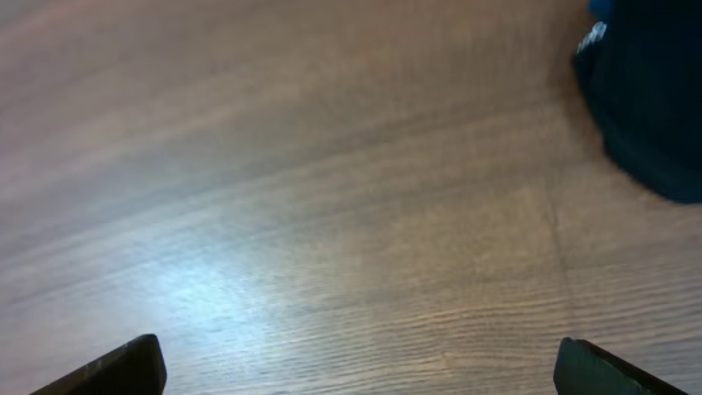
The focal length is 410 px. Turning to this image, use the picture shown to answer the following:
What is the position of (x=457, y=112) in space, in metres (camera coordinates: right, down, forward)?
(0.068, -0.054, 0.261)

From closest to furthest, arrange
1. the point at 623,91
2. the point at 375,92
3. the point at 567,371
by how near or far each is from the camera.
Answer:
the point at 567,371, the point at 623,91, the point at 375,92

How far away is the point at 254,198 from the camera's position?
0.293 m

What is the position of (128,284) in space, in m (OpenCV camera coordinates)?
(-0.167, 0.066, 0.312)

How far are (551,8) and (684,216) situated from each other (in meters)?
0.148

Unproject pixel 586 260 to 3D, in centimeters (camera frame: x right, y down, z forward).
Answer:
(13.2, 3.5, 22.2)

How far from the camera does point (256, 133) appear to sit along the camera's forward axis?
303 mm

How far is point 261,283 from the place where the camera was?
0.914 feet

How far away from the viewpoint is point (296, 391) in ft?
0.843

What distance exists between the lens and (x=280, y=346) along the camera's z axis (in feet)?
0.872

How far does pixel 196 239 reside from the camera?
0.301 metres

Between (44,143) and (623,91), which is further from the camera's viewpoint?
(44,143)

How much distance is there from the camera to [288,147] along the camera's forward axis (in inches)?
11.53

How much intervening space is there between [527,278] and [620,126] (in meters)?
0.095

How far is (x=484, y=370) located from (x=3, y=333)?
0.376m

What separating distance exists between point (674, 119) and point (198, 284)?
1.008ft

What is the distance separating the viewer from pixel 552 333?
21.9 centimetres

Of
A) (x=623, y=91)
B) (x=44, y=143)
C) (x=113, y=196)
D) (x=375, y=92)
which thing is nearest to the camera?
(x=623, y=91)

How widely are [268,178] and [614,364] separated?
0.815ft

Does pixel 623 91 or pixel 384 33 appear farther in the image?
pixel 384 33

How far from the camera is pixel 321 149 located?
285 millimetres

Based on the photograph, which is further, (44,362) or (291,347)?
(44,362)

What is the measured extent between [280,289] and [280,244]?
30 mm
